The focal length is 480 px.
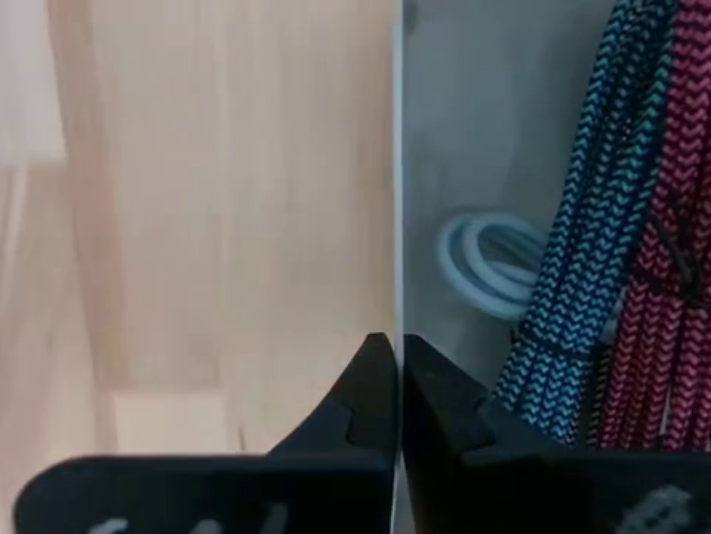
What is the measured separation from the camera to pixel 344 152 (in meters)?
0.145

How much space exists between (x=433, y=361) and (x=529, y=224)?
0.215 ft

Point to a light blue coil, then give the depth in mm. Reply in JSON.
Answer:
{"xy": [486, 254], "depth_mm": 139}

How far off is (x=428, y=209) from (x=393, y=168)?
0.016 m

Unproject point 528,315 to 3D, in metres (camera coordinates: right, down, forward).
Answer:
(0.045, 0.013, 0.125)

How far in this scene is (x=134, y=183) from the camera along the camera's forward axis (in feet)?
0.500

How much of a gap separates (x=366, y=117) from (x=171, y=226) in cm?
7.1

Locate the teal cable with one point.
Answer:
(576, 223)

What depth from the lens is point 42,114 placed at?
0.152 m

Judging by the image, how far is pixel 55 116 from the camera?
0.498 ft

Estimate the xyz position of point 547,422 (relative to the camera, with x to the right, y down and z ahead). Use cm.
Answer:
(4.9, 3.9, 12.2)

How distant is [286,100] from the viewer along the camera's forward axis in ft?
0.474

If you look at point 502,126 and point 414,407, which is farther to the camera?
point 502,126

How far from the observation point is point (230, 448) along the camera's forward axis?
161mm

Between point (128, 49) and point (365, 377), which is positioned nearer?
point (365, 377)

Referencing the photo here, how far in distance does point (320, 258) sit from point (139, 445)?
9.2cm

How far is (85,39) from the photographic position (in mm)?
148

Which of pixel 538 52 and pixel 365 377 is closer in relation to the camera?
pixel 365 377

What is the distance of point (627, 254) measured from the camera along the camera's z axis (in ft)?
0.375
